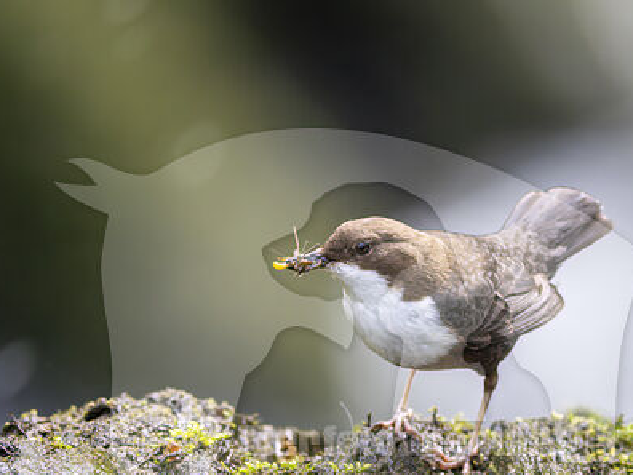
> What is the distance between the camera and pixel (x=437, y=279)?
50.4cm
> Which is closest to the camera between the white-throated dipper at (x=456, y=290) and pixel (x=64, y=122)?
the white-throated dipper at (x=456, y=290)
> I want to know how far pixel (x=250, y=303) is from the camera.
53.3cm
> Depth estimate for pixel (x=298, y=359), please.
53.2cm
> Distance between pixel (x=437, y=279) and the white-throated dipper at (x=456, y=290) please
1.3cm
